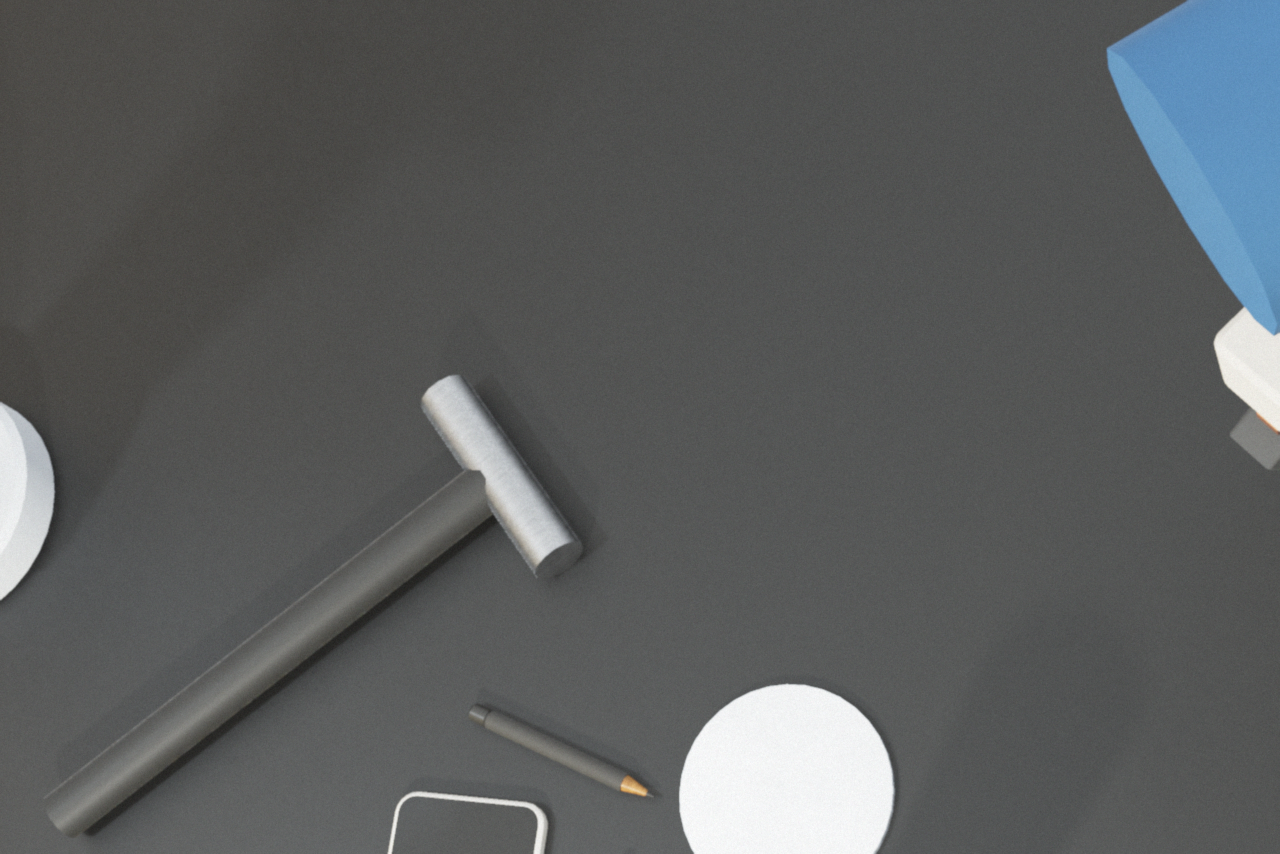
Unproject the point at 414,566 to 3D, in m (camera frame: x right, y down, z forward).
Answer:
(-0.109, 0.067, 1.195)

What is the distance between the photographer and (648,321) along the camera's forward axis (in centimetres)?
121.6

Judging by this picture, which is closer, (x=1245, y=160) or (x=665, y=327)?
(x=1245, y=160)

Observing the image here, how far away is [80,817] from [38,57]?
44.3 cm

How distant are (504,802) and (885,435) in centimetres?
24.7

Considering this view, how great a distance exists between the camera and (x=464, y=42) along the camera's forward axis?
4.273 ft

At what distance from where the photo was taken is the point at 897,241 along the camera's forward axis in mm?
1189

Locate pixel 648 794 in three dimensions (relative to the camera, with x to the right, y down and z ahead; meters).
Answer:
(0.004, 0.168, 1.133)

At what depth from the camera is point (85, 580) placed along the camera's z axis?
4.166 ft

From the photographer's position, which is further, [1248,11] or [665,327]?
[665,327]

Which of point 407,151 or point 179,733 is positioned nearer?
point 179,733

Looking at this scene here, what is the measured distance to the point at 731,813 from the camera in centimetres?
111.9

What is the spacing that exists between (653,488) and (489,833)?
0.18 m

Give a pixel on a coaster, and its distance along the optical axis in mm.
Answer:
(787, 777), 1117 mm

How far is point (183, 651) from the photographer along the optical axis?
123.9cm

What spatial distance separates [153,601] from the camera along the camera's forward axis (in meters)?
1.25

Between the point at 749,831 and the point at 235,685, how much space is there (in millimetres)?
265

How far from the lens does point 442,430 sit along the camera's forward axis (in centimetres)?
120.8
